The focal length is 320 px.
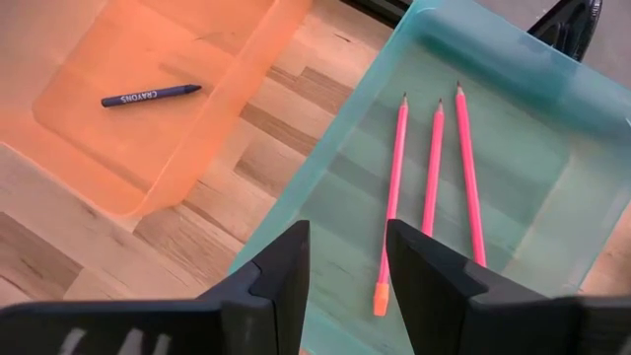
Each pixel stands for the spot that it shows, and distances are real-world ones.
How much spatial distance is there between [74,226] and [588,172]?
0.44 meters

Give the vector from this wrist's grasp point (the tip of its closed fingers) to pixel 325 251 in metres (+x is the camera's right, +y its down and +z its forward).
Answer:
(-0.008, 0.043, 0.158)

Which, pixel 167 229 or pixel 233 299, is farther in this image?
pixel 167 229

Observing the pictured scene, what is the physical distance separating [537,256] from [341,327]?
172 millimetres

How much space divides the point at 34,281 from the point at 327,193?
260 mm

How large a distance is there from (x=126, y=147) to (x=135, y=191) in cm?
4.1

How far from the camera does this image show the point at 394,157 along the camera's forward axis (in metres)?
0.27

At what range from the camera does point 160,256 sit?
26.9 centimetres

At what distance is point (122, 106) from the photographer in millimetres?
288

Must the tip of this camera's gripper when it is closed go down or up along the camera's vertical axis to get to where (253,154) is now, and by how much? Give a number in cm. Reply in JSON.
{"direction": "up", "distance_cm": 3.9}

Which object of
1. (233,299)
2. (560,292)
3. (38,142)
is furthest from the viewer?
(38,142)

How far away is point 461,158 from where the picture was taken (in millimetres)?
275

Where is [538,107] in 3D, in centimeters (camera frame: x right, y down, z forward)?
(18.6, -6.0, 27.3)

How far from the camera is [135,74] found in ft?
0.96

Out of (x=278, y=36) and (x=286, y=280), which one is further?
(x=278, y=36)

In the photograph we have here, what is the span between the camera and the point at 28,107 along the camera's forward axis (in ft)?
0.95

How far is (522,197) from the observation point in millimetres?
269

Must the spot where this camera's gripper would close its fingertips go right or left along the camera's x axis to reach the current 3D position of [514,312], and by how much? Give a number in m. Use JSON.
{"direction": "right", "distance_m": 0.018}

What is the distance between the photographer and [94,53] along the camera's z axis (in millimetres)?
296

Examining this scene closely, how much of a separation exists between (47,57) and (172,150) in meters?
0.15

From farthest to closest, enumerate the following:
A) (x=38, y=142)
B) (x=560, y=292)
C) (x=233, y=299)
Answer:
(x=38, y=142) → (x=560, y=292) → (x=233, y=299)

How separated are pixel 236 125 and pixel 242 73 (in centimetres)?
5.6

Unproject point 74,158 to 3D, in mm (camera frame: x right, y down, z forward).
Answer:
(-222, -17, 282)

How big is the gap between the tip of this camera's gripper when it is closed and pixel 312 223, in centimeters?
16.3

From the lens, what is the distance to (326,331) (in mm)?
258

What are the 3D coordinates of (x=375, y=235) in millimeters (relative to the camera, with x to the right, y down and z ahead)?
(44, 48, 268)
